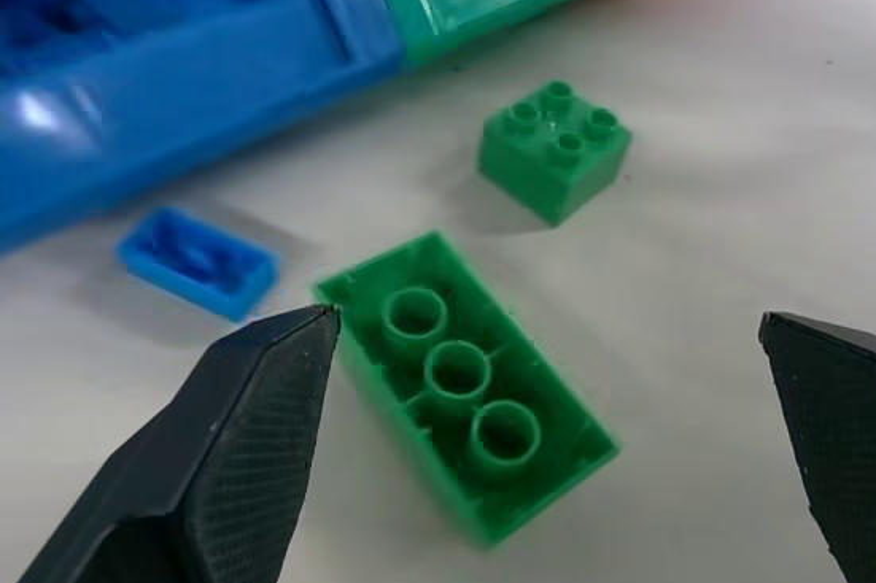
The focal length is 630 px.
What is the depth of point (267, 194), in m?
0.18
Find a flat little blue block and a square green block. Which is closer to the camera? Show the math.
Flat little blue block: at (196, 256), depth ≈ 15.3 cm
Square green block: at (554, 146), depth ≈ 17.6 cm
Compare the depths: 15.3 < 17.6
Closer: flat little blue block
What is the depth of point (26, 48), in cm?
16.9
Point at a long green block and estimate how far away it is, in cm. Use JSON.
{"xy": [466, 383], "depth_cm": 13.6}
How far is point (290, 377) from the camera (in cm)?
8.0
